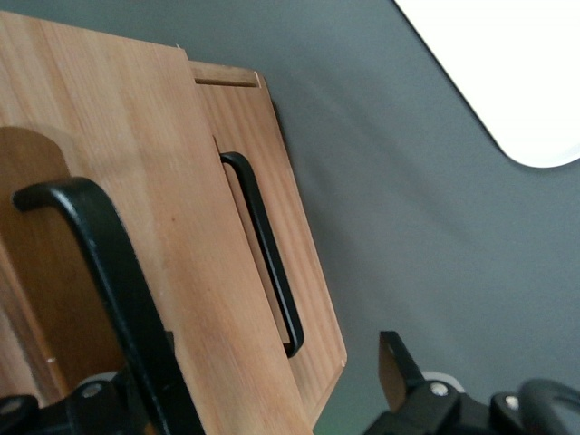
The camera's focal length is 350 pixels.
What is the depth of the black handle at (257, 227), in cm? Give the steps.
Real span ≈ 16.1 cm
Endpoints: (232, 151), (298, 348)
Span in pixels = √((298 − 232)² + (348 − 151)²) = 208 px
Depth = focal length × real span / span in pixels = 350 × 16.1 / 208 = 27.1 cm
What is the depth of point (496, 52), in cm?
26.9
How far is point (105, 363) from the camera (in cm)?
13.1
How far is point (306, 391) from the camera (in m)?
0.326
